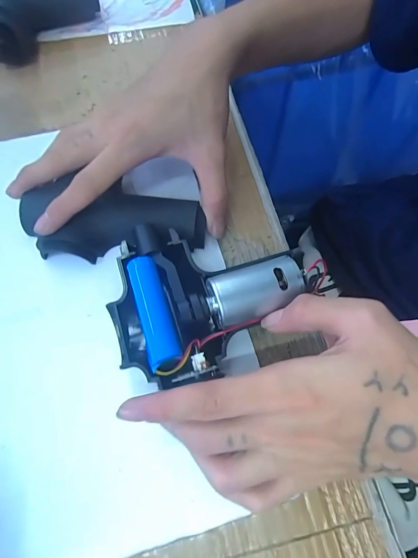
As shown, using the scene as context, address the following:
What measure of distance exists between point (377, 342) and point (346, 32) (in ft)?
0.920

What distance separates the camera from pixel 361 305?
0.162 metres

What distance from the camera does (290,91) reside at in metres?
0.386

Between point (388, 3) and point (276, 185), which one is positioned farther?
point (276, 185)

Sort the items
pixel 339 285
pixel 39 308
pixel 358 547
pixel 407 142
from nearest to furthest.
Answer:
pixel 358 547
pixel 39 308
pixel 339 285
pixel 407 142

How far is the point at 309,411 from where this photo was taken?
0.152 m

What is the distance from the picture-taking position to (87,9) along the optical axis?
1.129 feet

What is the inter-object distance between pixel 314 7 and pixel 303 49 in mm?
28

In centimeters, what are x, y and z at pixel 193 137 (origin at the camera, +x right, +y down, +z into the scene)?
(-1.0, -9.8, 21.9)

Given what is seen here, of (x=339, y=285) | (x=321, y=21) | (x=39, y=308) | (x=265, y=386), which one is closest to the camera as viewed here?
(x=265, y=386)

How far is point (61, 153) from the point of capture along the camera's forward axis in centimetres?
23.2

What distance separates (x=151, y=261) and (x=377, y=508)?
20.2 centimetres

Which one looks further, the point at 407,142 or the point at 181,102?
the point at 407,142

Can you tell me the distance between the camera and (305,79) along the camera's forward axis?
14.92 inches

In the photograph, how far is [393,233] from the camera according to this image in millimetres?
322

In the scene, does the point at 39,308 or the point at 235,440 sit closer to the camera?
the point at 235,440

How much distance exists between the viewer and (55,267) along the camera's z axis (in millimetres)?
241

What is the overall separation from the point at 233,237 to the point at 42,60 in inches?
11.09

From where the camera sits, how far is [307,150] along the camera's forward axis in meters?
0.482

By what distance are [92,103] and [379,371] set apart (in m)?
0.326

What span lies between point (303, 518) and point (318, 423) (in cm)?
7.7

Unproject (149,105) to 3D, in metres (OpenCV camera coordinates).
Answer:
(-0.040, -0.117, 0.213)

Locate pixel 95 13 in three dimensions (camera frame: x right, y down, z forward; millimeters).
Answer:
(-126, -294, 350)
